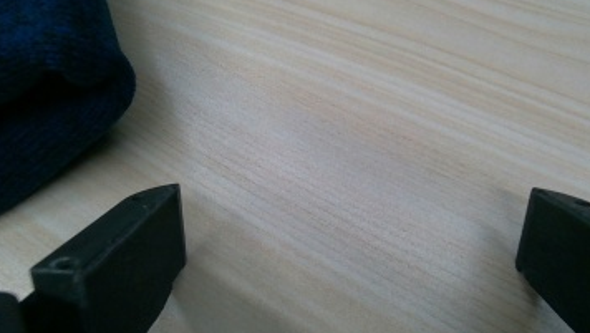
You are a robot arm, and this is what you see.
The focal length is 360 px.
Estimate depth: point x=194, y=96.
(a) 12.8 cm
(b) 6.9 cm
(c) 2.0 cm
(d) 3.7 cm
(a)
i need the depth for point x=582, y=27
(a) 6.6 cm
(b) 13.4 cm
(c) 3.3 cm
(b)
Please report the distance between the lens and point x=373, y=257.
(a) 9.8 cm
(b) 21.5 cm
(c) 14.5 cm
(a)
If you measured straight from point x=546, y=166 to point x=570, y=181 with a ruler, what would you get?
0.8 cm
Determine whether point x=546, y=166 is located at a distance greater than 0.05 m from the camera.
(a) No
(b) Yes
(b)
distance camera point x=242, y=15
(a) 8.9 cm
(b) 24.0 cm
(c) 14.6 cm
(c)
